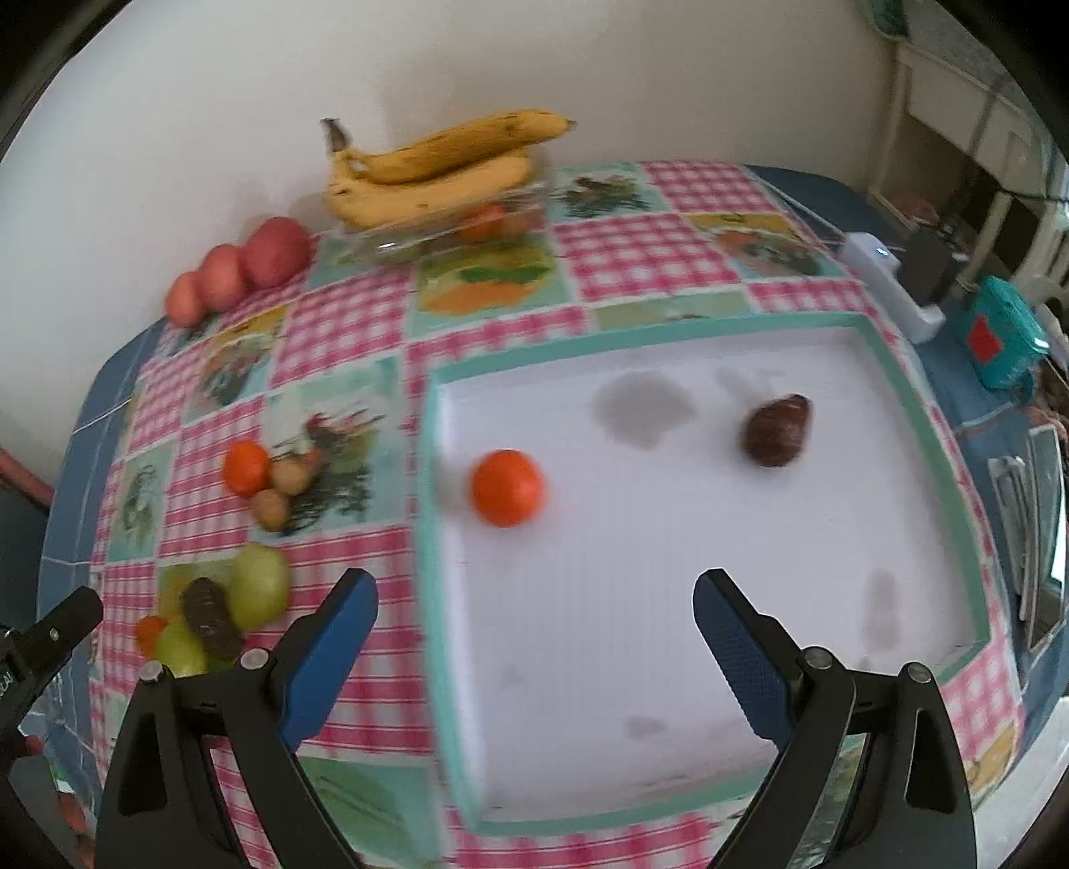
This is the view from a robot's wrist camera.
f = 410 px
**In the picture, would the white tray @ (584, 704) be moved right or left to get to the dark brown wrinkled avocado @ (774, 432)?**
right

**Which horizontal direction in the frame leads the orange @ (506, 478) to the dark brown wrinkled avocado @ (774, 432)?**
right

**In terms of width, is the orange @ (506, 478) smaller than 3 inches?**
Yes.

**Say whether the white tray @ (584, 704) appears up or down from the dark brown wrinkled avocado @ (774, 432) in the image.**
down

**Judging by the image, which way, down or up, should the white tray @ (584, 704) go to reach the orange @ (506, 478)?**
up

